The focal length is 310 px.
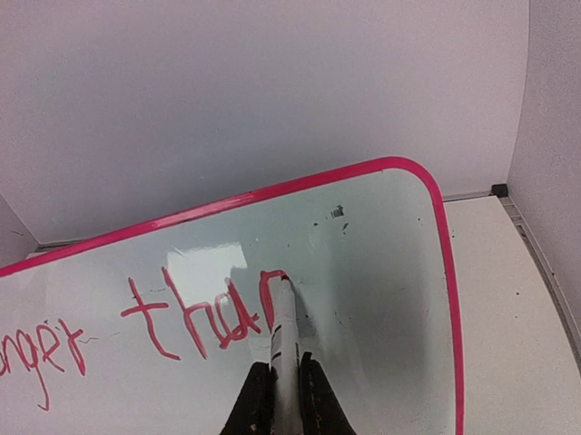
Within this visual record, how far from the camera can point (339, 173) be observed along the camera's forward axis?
5.44 inches

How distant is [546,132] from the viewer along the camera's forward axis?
0.31 meters

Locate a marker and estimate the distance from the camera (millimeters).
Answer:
[283,326], 111 millimeters

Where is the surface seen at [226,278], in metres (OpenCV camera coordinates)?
(-0.027, 0.028, 0.143)

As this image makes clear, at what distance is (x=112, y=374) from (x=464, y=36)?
0.50 metres

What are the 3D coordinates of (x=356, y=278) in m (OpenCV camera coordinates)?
(0.033, 0.028, 0.141)

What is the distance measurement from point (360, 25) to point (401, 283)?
0.34 meters

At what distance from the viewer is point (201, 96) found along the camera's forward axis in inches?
16.59

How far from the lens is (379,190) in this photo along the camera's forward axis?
13.8cm

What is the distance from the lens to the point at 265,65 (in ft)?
1.26

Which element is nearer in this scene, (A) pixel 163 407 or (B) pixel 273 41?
(A) pixel 163 407

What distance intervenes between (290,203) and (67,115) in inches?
20.74

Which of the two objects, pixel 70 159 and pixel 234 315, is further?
pixel 70 159

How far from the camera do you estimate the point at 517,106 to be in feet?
1.20

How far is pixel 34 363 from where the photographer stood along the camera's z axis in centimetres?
14.7

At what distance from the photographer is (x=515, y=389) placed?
235 mm

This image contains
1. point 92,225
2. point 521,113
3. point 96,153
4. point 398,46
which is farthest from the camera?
point 92,225

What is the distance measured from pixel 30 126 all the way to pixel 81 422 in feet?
1.90
